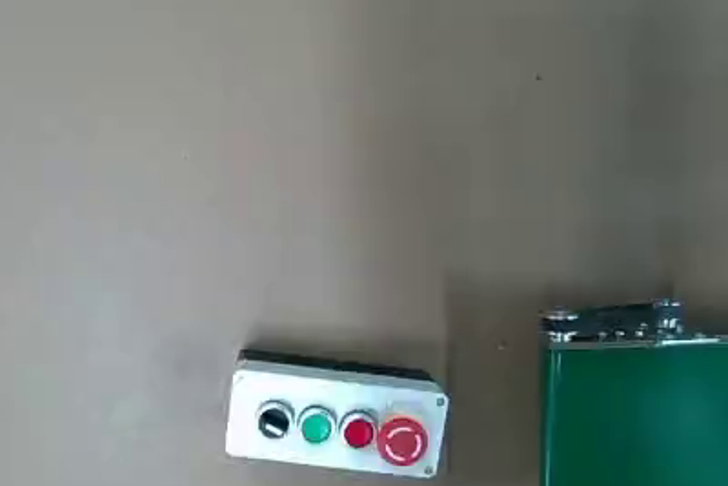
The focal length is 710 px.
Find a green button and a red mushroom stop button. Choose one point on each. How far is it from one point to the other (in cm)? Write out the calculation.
Green button: pixel (315, 423), depth ≈ 54.8 cm
Red mushroom stop button: pixel (404, 439), depth ≈ 54.0 cm
Offset in the image plane ≈ 6.9 cm
Depth offset = 54.8 - 54.0 = 0.8 cm
Straight-line distance = sqrt(offset in the image plane^2 + depth offset^2) = sqrt(6.9^2 + 0.8^2) = 6.9 cm
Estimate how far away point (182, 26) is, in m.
0.574
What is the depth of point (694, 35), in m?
0.578
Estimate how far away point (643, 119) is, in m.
0.588
